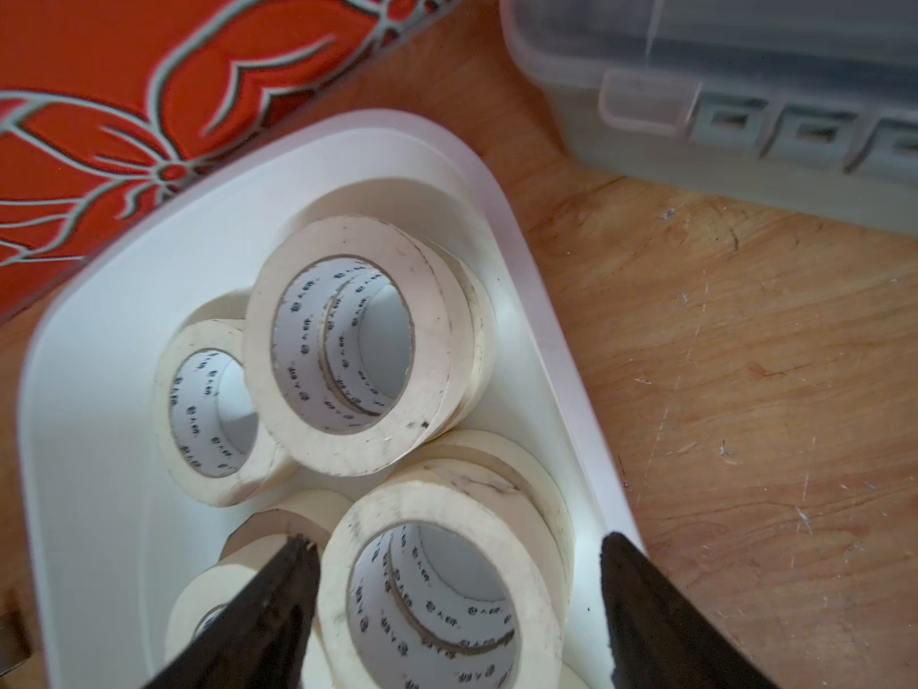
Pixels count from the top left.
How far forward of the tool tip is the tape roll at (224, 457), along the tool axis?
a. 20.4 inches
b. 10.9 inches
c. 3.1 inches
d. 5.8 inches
d
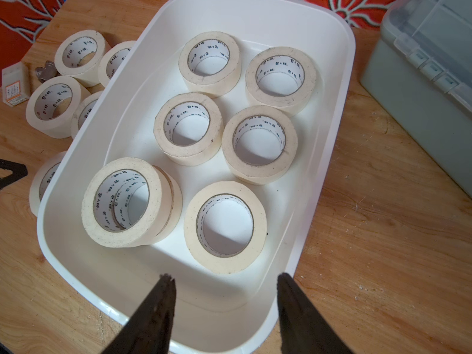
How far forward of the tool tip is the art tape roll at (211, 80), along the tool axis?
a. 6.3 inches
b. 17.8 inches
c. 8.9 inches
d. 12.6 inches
d
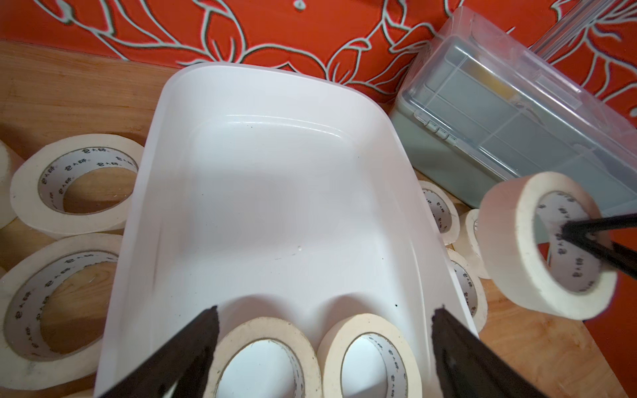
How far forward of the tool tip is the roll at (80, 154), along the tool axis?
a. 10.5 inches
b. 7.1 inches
b
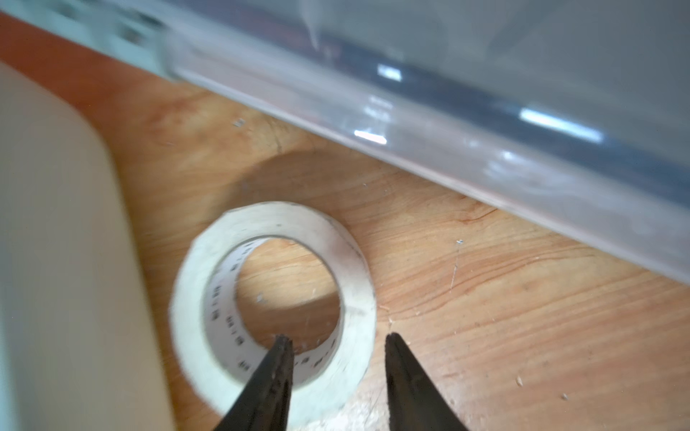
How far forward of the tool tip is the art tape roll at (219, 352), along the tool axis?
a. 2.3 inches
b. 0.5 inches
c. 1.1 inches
c
